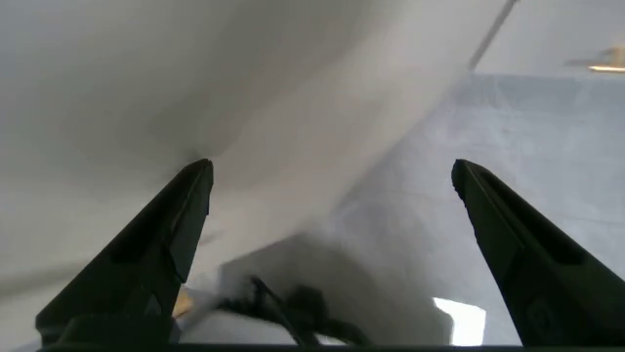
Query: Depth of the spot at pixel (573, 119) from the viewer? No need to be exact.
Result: 24 inches
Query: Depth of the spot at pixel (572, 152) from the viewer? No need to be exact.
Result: 23 inches
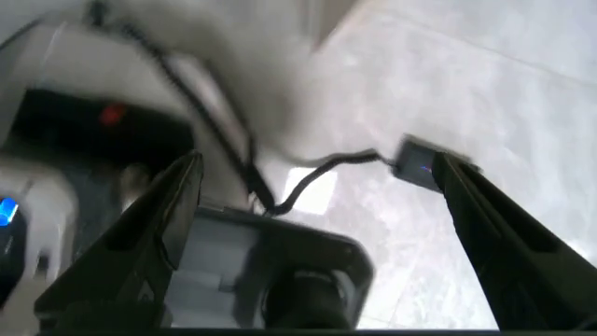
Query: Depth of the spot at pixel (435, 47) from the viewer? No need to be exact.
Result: 28 inches
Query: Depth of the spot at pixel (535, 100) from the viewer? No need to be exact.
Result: 30 inches
